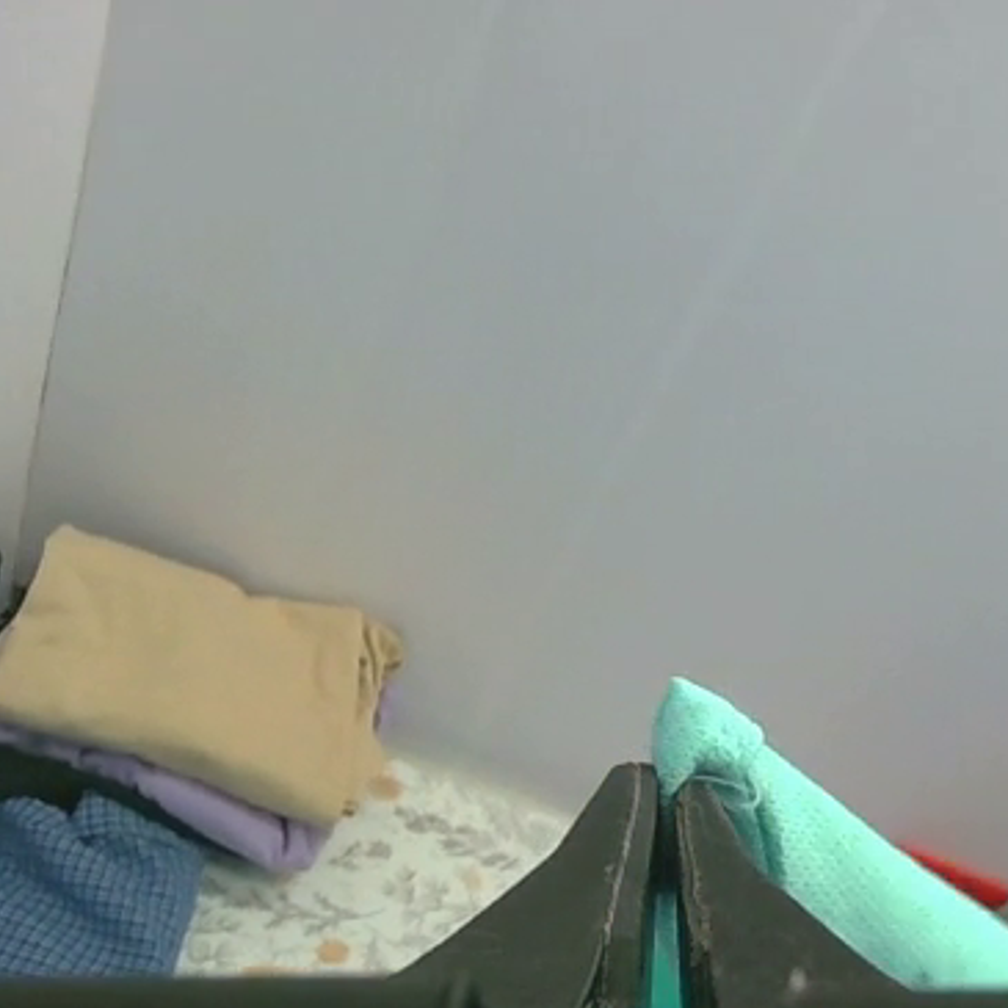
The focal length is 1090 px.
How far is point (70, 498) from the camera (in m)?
0.80
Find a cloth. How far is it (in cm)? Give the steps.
Position in the image: (142, 655)
Endpoints: (20, 612), (371, 729)
Size in the image = √((371 − 20)² + (729 − 612)²) = 370 px
Physical size ≈ 23.9 cm
Depth = focal length × physical size / size in the image = 1090 × 23.9 / 370 = 70.4 cm
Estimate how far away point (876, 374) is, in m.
0.75
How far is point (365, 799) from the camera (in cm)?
85.0
